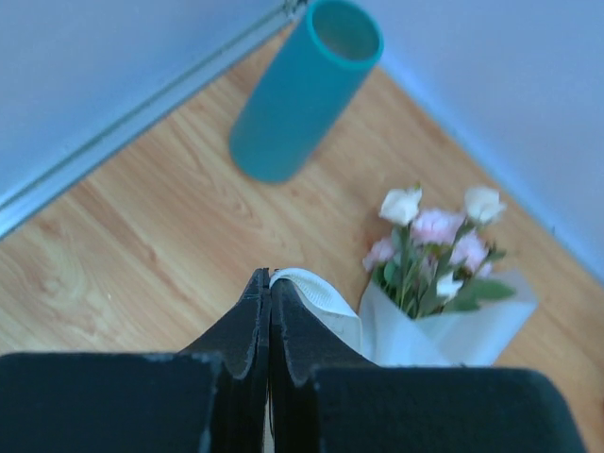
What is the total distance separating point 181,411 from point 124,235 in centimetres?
43.5

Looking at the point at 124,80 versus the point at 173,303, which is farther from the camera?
the point at 124,80

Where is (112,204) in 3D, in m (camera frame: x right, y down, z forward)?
(-0.207, -0.024, 0.431)

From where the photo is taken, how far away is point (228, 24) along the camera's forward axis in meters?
0.57

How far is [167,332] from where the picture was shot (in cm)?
41.3

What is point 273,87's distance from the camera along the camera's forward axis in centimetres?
37.7

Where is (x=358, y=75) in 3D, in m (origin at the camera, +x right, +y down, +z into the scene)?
(0.045, -0.123, 0.338)

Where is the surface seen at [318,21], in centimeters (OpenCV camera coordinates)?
(1.3, -17.1, 34.1)

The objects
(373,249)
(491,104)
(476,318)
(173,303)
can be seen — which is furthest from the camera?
(491,104)

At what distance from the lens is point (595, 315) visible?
2.123 ft

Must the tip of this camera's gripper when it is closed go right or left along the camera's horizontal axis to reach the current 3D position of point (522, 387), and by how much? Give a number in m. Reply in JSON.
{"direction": "right", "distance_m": 0.029}

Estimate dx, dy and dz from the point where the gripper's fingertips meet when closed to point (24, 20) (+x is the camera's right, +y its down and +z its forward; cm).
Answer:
(-19.8, -17.5, 14.3)

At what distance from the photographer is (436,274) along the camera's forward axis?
45.9cm

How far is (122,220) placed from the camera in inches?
16.91

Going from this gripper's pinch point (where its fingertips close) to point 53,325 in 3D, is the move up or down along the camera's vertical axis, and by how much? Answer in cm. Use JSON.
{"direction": "down", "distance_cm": 7.7}

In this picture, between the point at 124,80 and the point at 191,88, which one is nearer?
the point at 124,80

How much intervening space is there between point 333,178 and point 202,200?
0.586ft

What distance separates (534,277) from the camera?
0.62 metres

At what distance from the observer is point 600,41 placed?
0.49 m

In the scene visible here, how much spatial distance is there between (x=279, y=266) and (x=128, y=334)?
0.18 meters

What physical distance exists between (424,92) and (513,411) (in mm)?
685

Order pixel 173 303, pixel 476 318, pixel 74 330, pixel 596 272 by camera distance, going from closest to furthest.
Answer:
pixel 74 330
pixel 173 303
pixel 476 318
pixel 596 272

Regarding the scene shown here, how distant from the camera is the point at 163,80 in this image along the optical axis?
1.702ft

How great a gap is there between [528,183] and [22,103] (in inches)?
26.81

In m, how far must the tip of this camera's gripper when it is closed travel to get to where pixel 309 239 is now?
0.36

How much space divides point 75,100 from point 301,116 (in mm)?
243

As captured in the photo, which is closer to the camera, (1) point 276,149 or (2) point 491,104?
(1) point 276,149
